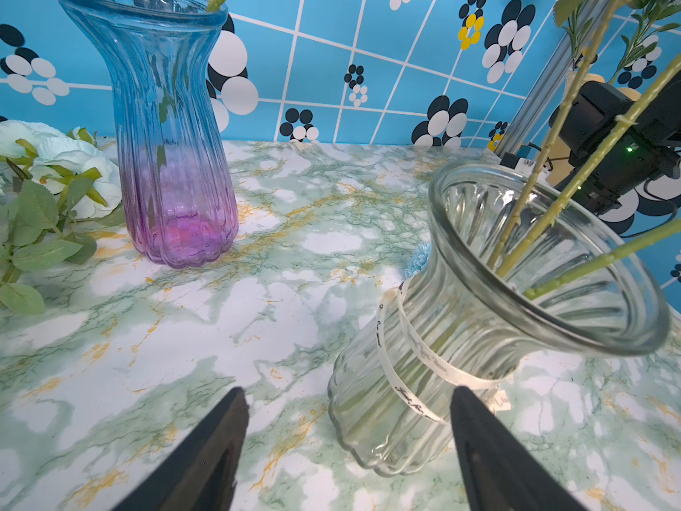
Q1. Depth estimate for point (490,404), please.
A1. 178mm

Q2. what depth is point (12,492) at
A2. 188mm

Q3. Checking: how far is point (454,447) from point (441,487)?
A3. 34mm

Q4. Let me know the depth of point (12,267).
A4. 231mm

